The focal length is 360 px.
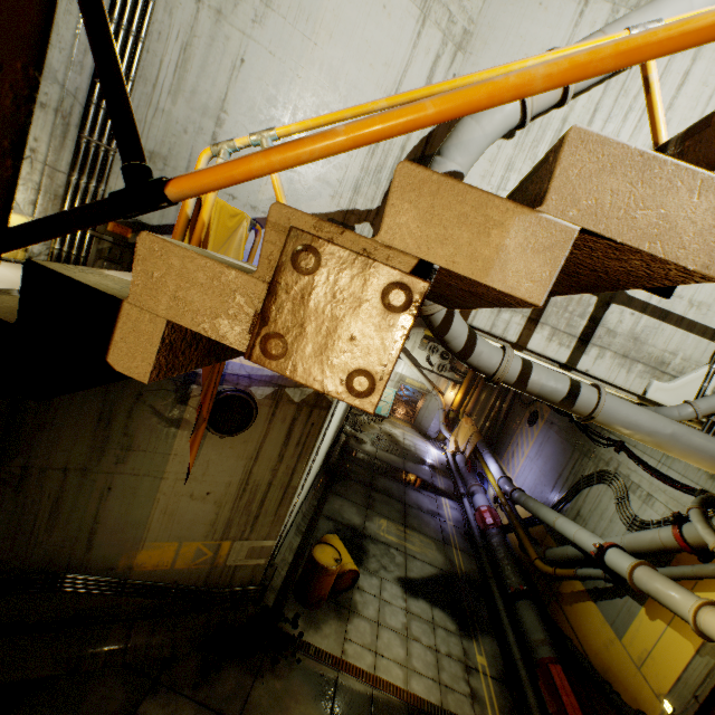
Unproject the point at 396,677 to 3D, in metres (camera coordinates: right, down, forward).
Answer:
(0.81, 6.71, 7.49)

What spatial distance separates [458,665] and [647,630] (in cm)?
419

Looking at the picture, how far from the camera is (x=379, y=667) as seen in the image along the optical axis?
7.55m

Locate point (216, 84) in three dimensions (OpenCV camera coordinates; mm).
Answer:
(-1674, -3235, 4234)

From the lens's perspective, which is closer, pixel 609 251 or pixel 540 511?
pixel 609 251

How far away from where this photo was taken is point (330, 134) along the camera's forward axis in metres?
1.13

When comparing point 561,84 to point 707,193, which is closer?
point 707,193

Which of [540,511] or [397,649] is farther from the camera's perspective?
[540,511]

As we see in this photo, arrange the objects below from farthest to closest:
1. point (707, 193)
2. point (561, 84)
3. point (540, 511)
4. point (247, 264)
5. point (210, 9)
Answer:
point (540, 511), point (210, 9), point (247, 264), point (561, 84), point (707, 193)

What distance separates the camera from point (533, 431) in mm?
16266

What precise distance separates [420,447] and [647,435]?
16775 mm

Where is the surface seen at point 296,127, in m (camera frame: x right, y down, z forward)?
(-0.47, -1.78, 2.78)

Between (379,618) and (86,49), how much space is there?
1125 cm

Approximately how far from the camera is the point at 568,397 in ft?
17.3

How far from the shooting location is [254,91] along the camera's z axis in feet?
14.5

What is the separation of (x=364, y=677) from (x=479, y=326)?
24.1 feet

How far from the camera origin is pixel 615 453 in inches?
429

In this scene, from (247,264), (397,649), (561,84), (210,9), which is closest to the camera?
(561,84)

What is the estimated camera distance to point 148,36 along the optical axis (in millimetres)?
3852

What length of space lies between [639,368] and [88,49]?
26.8 feet

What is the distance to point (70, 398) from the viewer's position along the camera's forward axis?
4664mm

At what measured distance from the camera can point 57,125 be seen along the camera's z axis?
3.62m

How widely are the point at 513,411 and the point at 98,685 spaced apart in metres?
18.6
